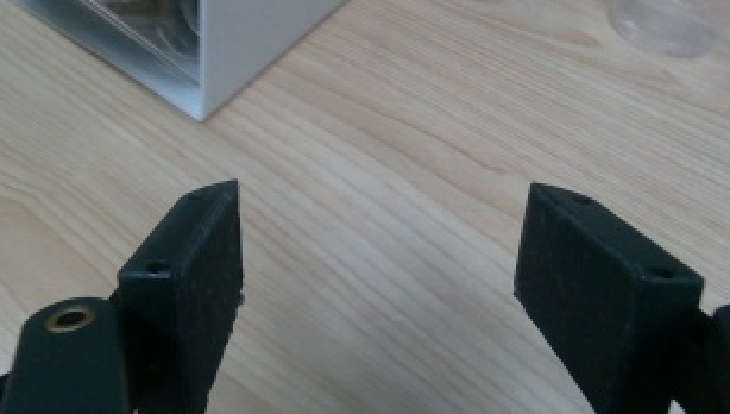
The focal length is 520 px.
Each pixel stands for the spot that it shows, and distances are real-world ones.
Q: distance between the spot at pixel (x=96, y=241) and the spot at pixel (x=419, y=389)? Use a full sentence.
Taking depth into account, the spot at pixel (x=96, y=241) and the spot at pixel (x=419, y=389) are 11.2 cm apart.
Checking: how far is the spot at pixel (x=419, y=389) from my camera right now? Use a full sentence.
In camera coordinates, the spot at pixel (x=419, y=389) has a depth of 15.1 cm.
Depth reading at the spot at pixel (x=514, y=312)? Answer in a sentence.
The camera's distance to the spot at pixel (x=514, y=312) comes out to 16.7 cm.
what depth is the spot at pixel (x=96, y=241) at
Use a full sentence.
The distance between the lens and the spot at pixel (x=96, y=241) is 16.4 cm.
